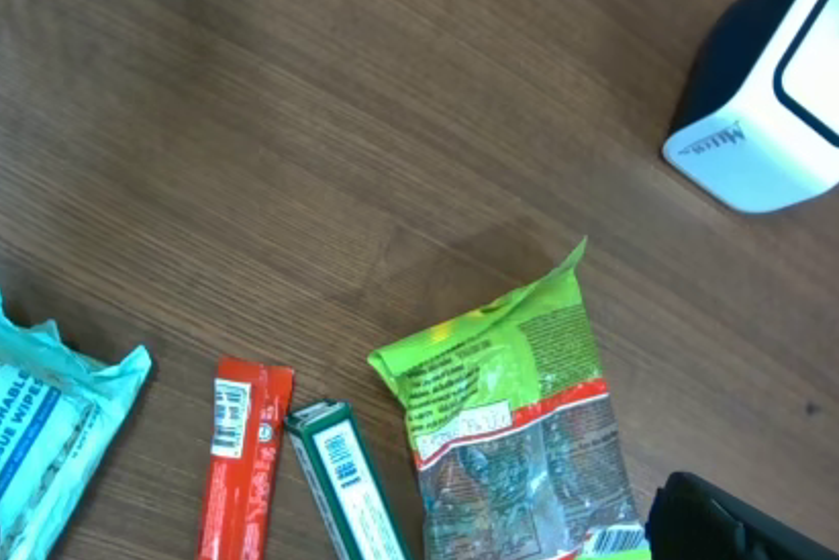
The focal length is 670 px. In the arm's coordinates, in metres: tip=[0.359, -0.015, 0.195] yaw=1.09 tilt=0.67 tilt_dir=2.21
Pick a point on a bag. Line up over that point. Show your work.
Bag: at (19, 422)
Spot straight below the gripper: (166, 412)
Error right in the picture ≈ -0.056 m
Error up in the picture ≈ -0.001 m
Picture right, in the arm's axes = (cos(yaw), sin(yaw)) = (cos(1.09), sin(1.09)) = (0.462, 0.887)
Picture up, in the arm's axes = (-sin(yaw), cos(yaw)) = (-0.887, 0.462)
Move = error right · picture right + error up · picture up = -0.056 · (0.462, 0.887) + (-0.001) · (-0.887, 0.462) = (-0.025, -0.050) m
New position = tip + move = (0.359, -0.015) + (-0.025, -0.050) = (0.334, -0.065) m
Distance to move = √((-0.025)² + (-0.050)²) = 0.056 m
Lined up before moving (within 0.02 m)? 0.056 ≥ 0.02, so no
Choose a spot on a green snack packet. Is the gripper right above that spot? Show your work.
Green snack packet: at (495, 379)
Spot straight below the gripper: (166, 412)
Error right in the picture ≈ 0.143 m
Error up in the picture ≈ 0.016 m
Picture right, in the arm's axes = (cos(yaw), sin(yaw)) = (cos(1.09), sin(1.09)) = (0.462, 0.887)
Picture up, in the arm's axes = (-sin(yaw), cos(yaw)) = (-0.887, 0.462)
Move = error right · picture right + error up · picture up = 0.143 · (0.462, 0.887) + 0.016 · (-0.887, 0.462) = (0.052, 0.134) m
New position = tip + move = (0.359, -0.015) + (0.052, 0.134) = (0.411, 0.119) m
Distance to move = √(0.052² + 0.134²) = 0.144 m
Lined up (within 0.02 m)? 0.144 ≥ 0.02, so no
